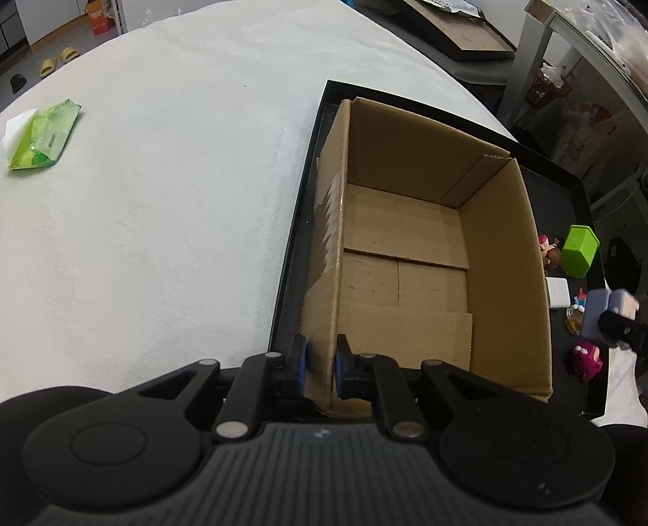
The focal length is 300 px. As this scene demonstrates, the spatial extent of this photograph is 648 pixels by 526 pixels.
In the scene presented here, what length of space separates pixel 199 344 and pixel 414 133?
0.220 m

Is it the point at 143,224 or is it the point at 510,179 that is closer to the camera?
the point at 510,179

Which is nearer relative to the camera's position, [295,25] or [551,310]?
[551,310]

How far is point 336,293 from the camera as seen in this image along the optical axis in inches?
5.29

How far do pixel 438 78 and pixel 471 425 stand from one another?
18.53 inches

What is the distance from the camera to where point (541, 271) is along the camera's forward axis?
0.163 metres

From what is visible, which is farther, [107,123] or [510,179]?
[107,123]

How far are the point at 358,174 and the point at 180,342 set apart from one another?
195 millimetres

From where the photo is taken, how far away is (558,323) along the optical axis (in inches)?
10.07

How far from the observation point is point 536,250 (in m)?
0.170

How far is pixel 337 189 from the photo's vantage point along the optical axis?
15.5 centimetres

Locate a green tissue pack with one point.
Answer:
(45, 136)

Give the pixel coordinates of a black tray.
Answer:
[292, 259]

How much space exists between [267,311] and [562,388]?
0.323 metres

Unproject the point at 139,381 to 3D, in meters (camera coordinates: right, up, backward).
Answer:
(-0.132, -0.082, -0.181)

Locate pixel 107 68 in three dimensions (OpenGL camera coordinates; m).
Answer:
(-0.327, 0.309, -0.295)

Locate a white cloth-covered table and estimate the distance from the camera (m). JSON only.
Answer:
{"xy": [162, 202], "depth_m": 0.233}

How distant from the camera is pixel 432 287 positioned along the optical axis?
0.237 m

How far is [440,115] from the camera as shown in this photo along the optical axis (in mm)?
290

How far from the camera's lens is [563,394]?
23.0cm
